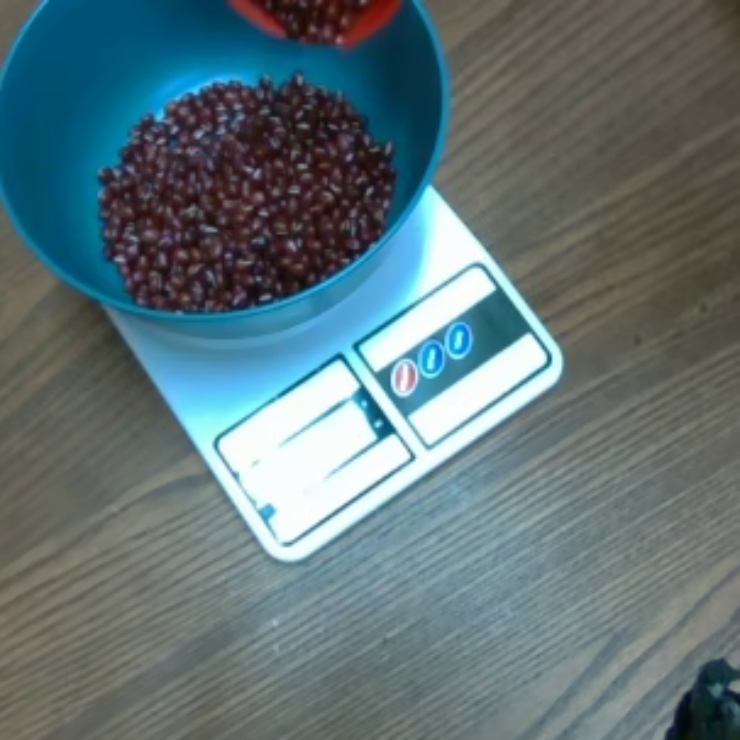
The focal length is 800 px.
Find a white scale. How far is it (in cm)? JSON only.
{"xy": [333, 406], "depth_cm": 34.2}
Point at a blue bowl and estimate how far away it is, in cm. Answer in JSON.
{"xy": [111, 57], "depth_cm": 33.4}
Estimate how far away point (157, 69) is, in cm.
35.1
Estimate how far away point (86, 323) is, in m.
0.38
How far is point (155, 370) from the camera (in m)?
0.35
